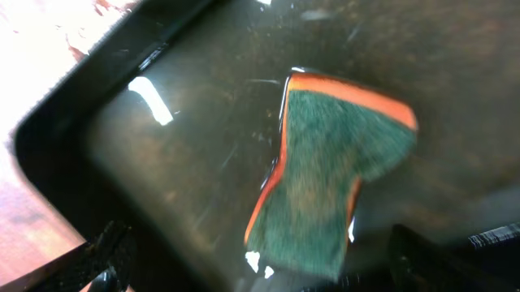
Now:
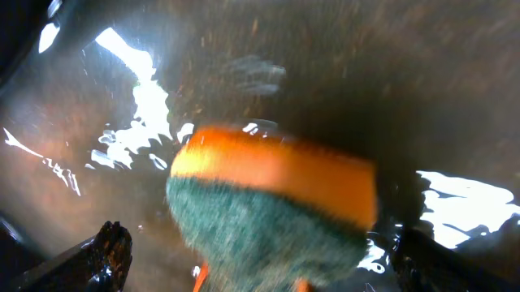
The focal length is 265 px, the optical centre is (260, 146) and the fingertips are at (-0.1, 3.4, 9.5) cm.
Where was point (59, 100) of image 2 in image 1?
[186, 69]
